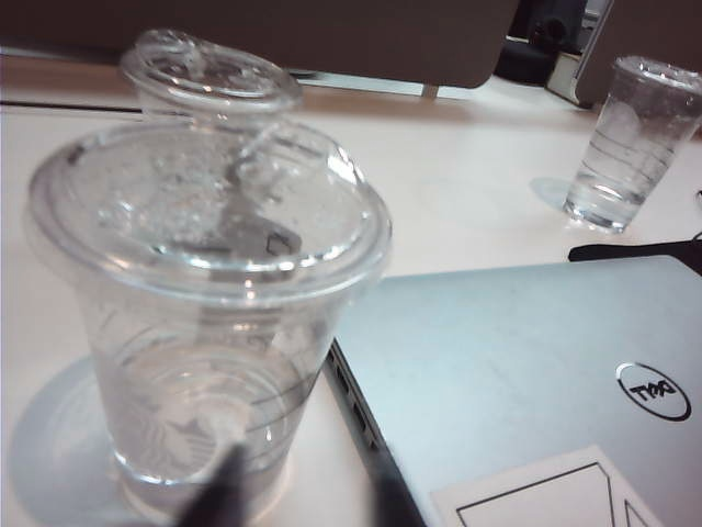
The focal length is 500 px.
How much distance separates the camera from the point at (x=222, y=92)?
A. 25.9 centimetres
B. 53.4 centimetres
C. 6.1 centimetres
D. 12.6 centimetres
A

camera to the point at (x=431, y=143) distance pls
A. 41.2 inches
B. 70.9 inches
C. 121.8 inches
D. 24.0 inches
D

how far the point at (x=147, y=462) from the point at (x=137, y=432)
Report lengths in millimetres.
16 millimetres

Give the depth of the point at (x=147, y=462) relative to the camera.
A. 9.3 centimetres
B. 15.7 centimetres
B

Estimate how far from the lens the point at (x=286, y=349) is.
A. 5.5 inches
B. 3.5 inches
A

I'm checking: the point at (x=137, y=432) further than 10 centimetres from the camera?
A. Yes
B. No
A

